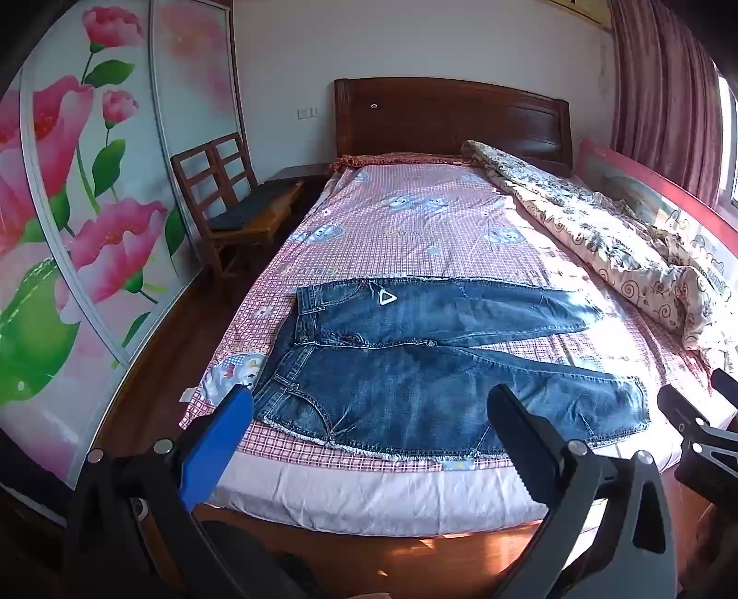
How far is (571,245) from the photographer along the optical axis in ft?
2.630

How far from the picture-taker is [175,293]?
1.363m

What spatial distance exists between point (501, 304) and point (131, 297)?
1.510 metres

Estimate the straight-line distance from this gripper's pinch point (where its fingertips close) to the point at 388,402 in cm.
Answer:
34.6

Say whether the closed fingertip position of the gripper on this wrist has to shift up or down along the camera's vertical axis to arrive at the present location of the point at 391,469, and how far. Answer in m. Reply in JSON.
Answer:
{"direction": "down", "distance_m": 0.201}

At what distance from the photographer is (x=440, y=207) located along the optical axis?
1.088 metres

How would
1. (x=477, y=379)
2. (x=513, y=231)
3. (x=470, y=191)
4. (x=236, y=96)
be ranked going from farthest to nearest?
(x=236, y=96)
(x=470, y=191)
(x=513, y=231)
(x=477, y=379)

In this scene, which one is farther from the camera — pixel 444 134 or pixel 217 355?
pixel 444 134

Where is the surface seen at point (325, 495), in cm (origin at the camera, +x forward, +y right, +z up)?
(35.2, -6.2, -27.4)

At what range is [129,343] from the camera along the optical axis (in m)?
1.007

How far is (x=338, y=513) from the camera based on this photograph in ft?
1.116

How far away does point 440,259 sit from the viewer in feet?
2.583

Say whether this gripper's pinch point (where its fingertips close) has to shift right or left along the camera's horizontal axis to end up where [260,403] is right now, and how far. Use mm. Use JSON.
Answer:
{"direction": "left", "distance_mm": 185}

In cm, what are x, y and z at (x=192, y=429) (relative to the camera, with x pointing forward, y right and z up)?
(7.9, -6.1, -4.2)

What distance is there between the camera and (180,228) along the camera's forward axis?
1353mm

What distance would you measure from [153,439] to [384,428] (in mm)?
1068

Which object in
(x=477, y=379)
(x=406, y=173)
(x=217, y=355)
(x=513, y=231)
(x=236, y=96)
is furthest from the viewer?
(x=236, y=96)

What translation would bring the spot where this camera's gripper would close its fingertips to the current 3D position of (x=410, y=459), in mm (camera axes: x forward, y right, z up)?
(250, 65, -190)

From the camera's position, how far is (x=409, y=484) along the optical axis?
1.167ft

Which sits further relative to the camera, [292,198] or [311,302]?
[292,198]

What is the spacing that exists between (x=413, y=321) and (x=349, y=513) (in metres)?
0.387

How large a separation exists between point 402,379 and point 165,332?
1.368m

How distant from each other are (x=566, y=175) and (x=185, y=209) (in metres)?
2.616

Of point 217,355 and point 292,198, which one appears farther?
point 292,198

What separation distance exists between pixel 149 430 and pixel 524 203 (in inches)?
75.31

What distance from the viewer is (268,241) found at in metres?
1.167

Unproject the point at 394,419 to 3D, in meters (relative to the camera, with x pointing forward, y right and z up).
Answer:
(0.431, 0.043, -0.175)
